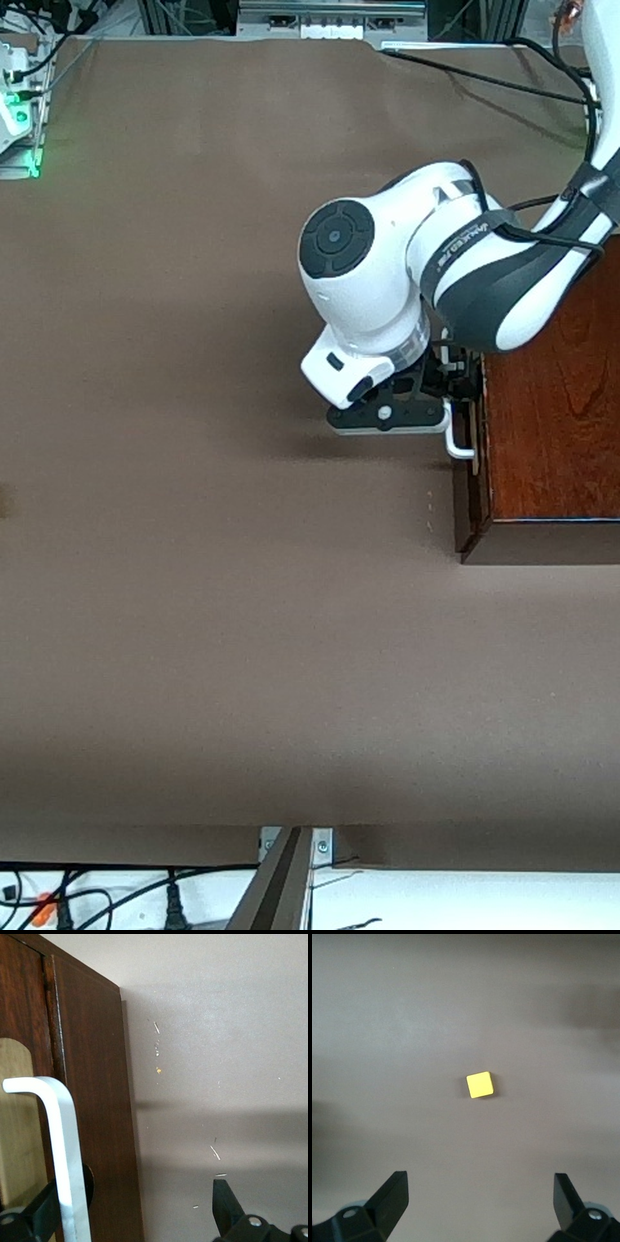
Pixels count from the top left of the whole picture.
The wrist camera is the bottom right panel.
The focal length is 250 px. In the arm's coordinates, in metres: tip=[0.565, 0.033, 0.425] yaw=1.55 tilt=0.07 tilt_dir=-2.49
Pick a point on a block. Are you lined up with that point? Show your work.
Block: pixel (479, 1084)
Where the gripper would land: (501, 1103)
Gap right in the picture ≈ -0.045 m
Gap up in the picture ≈ 0.046 m
Picture right, in the arm's axes = (cos(yaw), sin(yaw)) = (cos(1.55), sin(1.55)) = (0.021, 1.000)
Picture up, in the arm's axes = (-sin(yaw), cos(yaw)) = (-1.000, 0.021)
Move = gap right × picture right + gap up × picture up = -0.045 × (0.021, 1.000) + 0.046 × (-1.000, 0.021) = (-0.047, -0.044) m
Target = tip + move = (0.565, 0.033) + (-0.047, -0.044) = (0.518, -0.011) m
Length of the move = √((-0.047)² + (-0.044)²) = 0.064 m
Lined up (within 0.02 m)? 0.064 ≥ 0.02, so no
